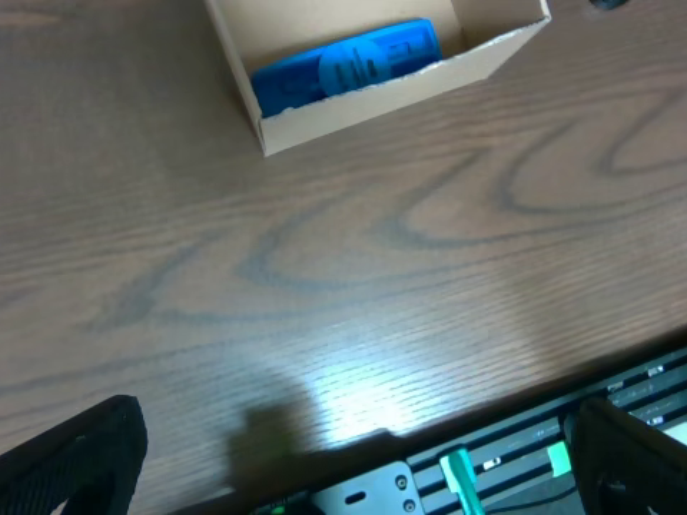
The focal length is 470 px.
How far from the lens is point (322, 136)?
362 millimetres

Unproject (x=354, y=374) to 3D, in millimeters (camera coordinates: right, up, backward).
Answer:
(9, -91, -363)

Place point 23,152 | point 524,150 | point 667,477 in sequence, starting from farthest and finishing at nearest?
point 524,150, point 23,152, point 667,477

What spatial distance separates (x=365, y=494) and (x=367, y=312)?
0.13m

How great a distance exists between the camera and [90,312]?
1.122ft

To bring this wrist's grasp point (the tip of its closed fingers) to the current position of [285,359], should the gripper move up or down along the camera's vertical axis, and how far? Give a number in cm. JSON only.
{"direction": "down", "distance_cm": 4.4}

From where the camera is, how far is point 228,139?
0.35 meters

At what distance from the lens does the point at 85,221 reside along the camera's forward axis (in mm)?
342

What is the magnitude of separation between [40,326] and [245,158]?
0.631 feet

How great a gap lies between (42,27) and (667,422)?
0.57m

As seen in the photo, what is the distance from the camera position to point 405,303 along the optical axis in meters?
0.37

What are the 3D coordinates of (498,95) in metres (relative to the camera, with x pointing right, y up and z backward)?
(0.128, 0.133, -0.378)

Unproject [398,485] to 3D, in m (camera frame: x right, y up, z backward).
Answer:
(0.041, -0.168, -0.339)

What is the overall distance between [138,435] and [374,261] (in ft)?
0.92

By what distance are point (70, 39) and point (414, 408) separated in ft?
1.25

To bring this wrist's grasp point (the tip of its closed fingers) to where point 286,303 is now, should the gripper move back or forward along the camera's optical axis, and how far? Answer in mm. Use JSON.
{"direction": "forward", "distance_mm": 263}

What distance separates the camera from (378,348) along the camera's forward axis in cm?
36.6

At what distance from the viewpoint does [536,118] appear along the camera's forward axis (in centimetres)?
38.2

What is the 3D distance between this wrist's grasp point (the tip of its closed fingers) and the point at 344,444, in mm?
289

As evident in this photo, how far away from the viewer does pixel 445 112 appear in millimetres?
373

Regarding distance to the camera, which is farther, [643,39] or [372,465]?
[643,39]

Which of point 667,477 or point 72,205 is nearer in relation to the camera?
point 667,477

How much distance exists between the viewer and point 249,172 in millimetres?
355

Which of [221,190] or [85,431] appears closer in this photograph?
[85,431]

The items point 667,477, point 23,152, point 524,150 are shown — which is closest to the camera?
point 667,477

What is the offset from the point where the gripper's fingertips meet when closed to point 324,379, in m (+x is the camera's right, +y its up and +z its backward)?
(-0.016, -0.061, -0.266)

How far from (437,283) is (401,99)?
14.4cm
